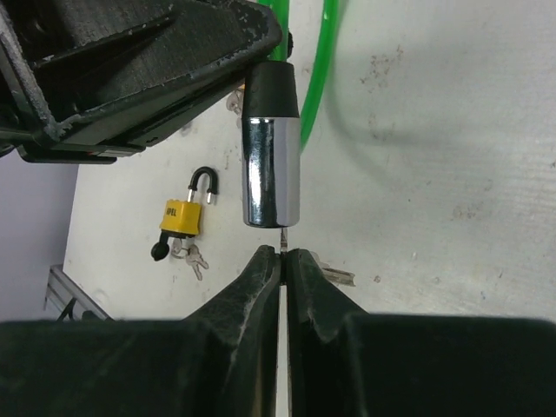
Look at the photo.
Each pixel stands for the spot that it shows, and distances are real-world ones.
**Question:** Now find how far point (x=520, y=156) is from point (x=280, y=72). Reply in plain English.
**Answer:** The actual distance between point (x=280, y=72) and point (x=520, y=156) is close to 16.5 centimetres.

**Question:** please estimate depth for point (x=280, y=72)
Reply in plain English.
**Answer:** The camera is separated from point (x=280, y=72) by 13.2 centimetres.

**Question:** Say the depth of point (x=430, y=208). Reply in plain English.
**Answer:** Along the camera's viewing axis, point (x=430, y=208) is 24.9 centimetres out.

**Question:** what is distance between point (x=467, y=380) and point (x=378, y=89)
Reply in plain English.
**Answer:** distance from point (x=467, y=380) to point (x=378, y=89) is roughly 28.0 centimetres

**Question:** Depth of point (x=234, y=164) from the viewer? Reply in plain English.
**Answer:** From where the picture was taken, point (x=234, y=164) is about 39.4 centimetres away.

